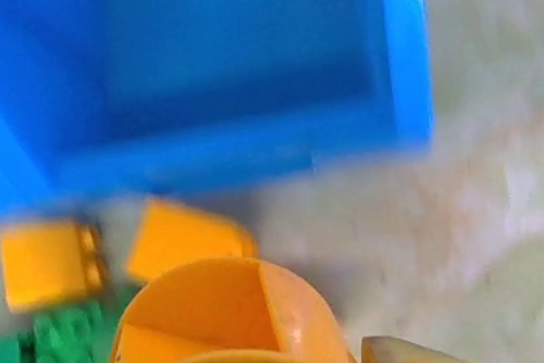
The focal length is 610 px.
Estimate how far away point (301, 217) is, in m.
0.259
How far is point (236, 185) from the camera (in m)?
0.270
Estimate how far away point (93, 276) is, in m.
0.266
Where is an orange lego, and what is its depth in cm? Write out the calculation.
Position in the image: (50, 256)
Edge pixels: (1, 270), (99, 255)
Span in the image = sqrt((99 - 1)^2 + (270 - 255)^2) = 99 px
Physical span: about 4.2 cm
Distance = focal length * physical span / span in the image = 610 * 4.2 / 99 = 25.9 cm
